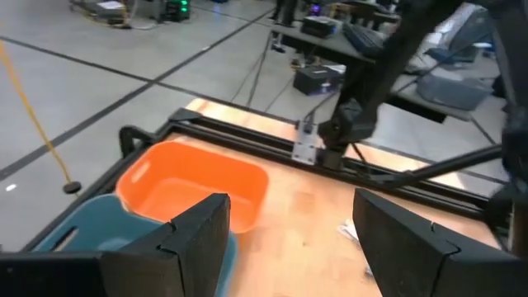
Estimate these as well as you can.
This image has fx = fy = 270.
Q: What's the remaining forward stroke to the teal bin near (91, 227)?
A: 18.9 cm from the fingertips.
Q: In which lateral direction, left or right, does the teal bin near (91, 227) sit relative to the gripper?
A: It's left for the teal bin near (91, 227).
